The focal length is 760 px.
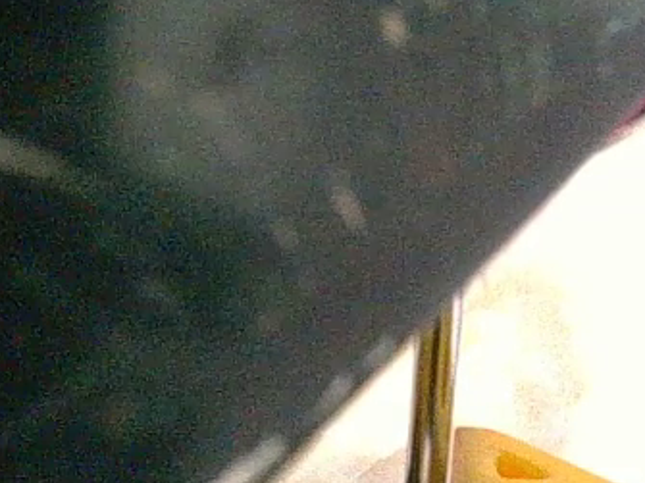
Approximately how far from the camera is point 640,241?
256 millimetres

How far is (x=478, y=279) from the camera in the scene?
0.186 meters

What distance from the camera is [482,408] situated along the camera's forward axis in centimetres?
19.6

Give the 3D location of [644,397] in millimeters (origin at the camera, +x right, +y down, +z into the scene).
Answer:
(116, 56, 277)

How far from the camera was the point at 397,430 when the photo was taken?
0.559 ft

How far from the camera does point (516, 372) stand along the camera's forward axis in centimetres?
20.6

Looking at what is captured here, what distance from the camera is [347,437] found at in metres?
0.159

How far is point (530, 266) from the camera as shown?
0.204 metres

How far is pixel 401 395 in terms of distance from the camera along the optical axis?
0.556 feet

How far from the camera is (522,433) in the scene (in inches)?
8.38

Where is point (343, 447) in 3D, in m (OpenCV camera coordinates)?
(0.004, 0.042, 0.158)
